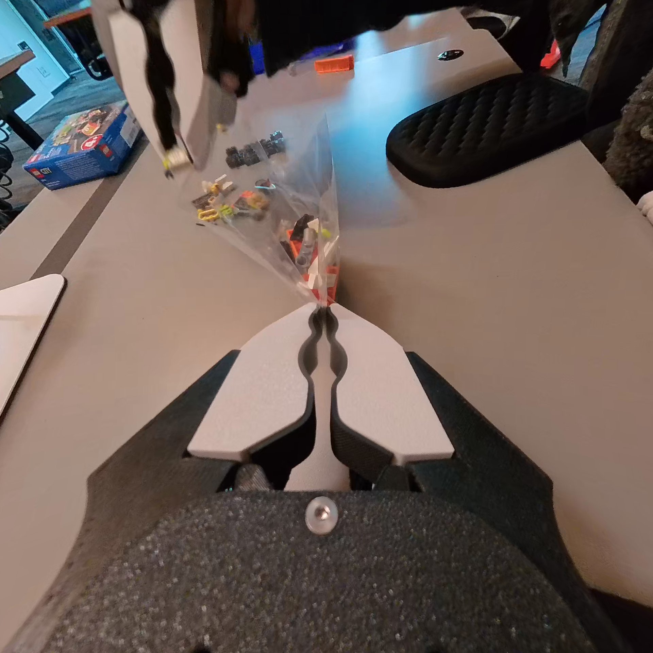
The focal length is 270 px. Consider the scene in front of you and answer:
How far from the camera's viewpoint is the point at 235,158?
7.74 inches

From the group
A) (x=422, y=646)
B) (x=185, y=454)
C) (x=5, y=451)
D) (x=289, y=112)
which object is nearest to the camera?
(x=422, y=646)

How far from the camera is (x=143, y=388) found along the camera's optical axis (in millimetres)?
220

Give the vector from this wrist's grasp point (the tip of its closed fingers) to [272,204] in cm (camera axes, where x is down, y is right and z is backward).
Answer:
(-5.9, -2.9, -1.1)

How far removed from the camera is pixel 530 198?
0.769 feet

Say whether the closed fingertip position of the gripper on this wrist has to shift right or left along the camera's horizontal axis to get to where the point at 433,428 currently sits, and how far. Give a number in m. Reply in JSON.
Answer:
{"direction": "right", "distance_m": 0.028}

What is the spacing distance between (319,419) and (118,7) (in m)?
0.299

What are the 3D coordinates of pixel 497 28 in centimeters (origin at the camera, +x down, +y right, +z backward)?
(-43.7, 25.0, -40.1)

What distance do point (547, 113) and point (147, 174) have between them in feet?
1.680

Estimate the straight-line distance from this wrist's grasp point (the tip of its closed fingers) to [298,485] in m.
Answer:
0.106

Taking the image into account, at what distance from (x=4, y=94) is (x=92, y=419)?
2.089m

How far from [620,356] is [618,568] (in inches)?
4.16

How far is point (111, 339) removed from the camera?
256mm

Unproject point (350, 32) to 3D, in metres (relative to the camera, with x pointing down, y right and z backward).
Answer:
(-0.289, 0.024, -0.270)

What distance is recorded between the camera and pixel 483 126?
26.9 centimetres

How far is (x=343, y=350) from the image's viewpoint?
0.313 ft

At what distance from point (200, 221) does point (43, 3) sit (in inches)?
145.97

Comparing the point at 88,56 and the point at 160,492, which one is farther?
the point at 88,56

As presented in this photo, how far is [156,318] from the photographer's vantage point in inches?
10.15

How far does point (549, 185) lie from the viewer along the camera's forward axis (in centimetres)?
23.7

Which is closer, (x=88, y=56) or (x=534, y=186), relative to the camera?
(x=534, y=186)

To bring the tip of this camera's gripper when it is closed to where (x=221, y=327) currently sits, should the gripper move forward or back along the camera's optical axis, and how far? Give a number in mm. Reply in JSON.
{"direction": "forward", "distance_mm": 92}

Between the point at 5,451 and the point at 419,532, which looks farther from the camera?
the point at 5,451

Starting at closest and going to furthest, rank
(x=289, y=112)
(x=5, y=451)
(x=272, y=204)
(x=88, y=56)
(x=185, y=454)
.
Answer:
(x=185, y=454), (x=272, y=204), (x=5, y=451), (x=289, y=112), (x=88, y=56)

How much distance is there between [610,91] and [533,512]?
1.188 feet

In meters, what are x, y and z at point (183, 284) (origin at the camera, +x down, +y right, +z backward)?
(-0.043, -0.143, -0.275)

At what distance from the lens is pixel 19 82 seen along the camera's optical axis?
137.0 centimetres
